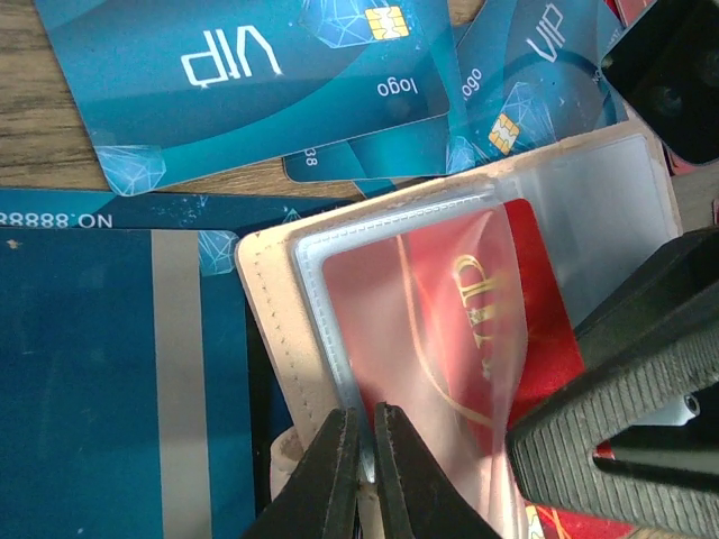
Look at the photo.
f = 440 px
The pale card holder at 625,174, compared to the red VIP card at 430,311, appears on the right side in the image.
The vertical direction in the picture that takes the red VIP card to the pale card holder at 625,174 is up.
